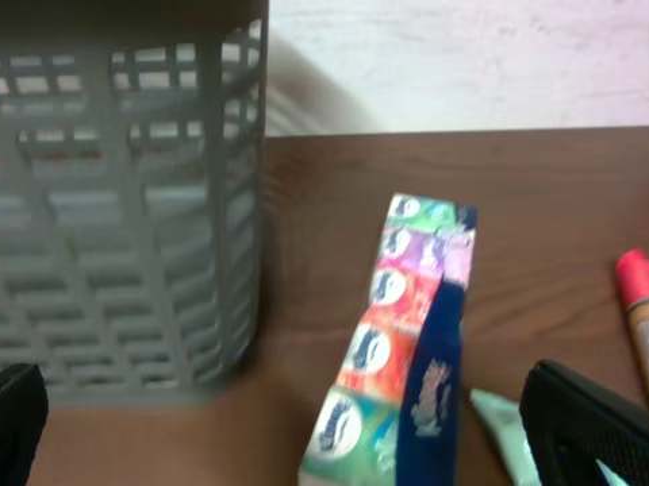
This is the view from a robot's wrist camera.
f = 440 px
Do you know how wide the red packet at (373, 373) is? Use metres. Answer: 0.035
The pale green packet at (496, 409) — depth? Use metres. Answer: 0.265
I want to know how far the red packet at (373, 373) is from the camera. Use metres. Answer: 0.251
